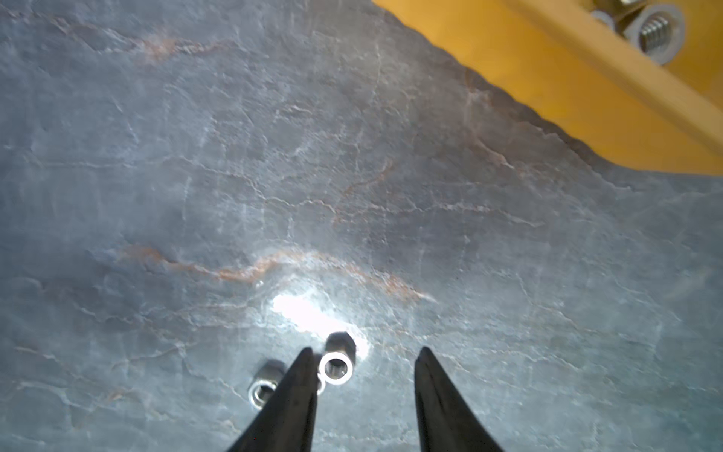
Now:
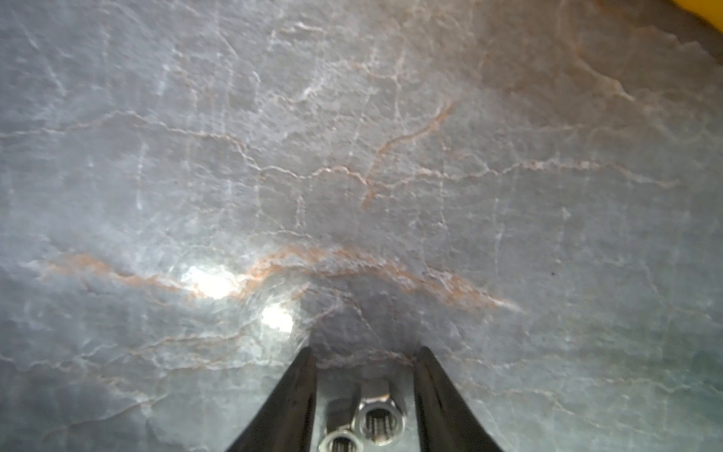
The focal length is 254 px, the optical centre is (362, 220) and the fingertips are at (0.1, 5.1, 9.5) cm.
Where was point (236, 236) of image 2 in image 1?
[247, 241]
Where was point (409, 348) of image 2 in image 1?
[360, 321]
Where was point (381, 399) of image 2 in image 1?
[339, 353]
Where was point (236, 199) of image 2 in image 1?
[248, 216]
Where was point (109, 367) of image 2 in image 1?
[159, 322]
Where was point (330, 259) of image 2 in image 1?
[309, 260]
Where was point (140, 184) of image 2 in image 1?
[185, 203]
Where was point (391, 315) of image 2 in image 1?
[349, 298]
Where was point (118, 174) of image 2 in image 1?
[171, 196]
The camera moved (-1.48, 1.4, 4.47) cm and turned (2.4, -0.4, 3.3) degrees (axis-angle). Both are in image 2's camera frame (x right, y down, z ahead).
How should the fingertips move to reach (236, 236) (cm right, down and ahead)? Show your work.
In image 1: (247, 241)
Lens distortion: small
With the camera's turn undone = (247, 241) rotated by (-2.4, 0.4, -3.3) degrees = (250, 258)
Disparity in y = 258 − 236 = 22 px
Pixels from centre = 258 − 220 = 38 px
Depth = (focal length × move down − pixels from centre × move ahead) ÷ disparity = (254 × 1.4 − 38 × 4.47) ÷ 22 = (355.6 − 169.86) ÷ 22 = 185.74 ÷ 22 = 8.4 cm
Right of the camera = (x − centre x) × depth ÷ focal length = (236 − 362) × 8.4 ÷ 254 = -4.2 cm
Down from the camera = (y − centre y) × depth ÷ focal length = (236 − 220) × 8.4 ÷ 254 = 0.5 cm
Offset = (right, down, depth) − fingertips = (-4.2, 0.5, 8.4) − (0.1, 5.1, 9.5) = (-4.3, -4.6, -1.1) cm
Between the fingers? no
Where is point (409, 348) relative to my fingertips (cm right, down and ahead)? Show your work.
In image 1: (360, 321)
Lens distortion: small
With the camera's turn undone = (360, 321) rotated by (-2.4, 0.4, -3.3) degrees = (368, 333)
Disparity in x = 368 − 409 = -41 px
Pixels from centre = 368 − 362 = 6 px
Depth = (focal length × move right − pixels from centre × move ahead) ÷ disparity = (254 × (-1.48) − 6 × 4.47) ÷ (-41) = (-375.92 − 26.82) ÷ (-41) = -402.74 ÷ (-41) = 9.8 cm
Right of the camera ≈ 1.8 cm
Down from the camera ≈ 4.6 cm
Offset = (right, down, depth) − fingertips = (1.8, 4.6, 9.8) − (0.1, 5.1, 9.5) = (1.7, -0.5, 0.3) cm
Between the fingers? yes
